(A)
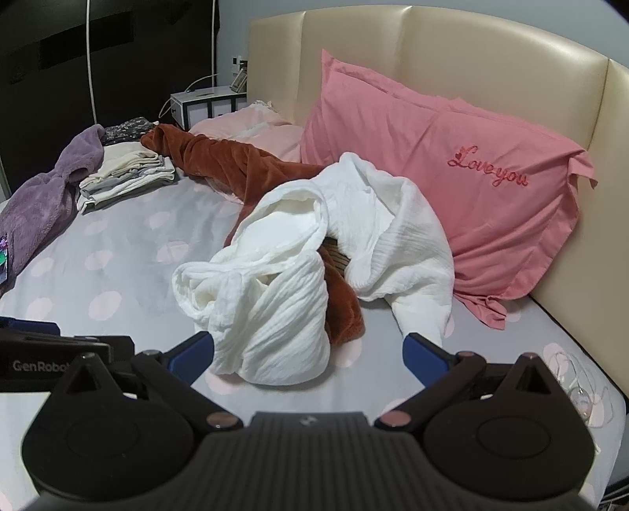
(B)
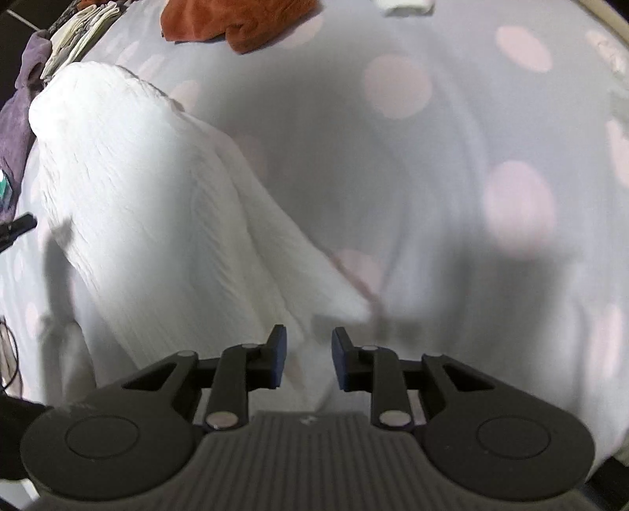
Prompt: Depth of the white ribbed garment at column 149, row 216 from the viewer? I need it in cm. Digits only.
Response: 25.6

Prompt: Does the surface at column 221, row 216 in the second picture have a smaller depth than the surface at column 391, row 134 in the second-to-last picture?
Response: Yes

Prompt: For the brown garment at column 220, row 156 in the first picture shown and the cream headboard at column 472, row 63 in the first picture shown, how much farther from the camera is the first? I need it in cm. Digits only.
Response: 25.1

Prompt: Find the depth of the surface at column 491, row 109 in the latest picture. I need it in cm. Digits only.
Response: 18.3

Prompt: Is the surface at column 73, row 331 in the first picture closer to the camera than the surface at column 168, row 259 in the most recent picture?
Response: No

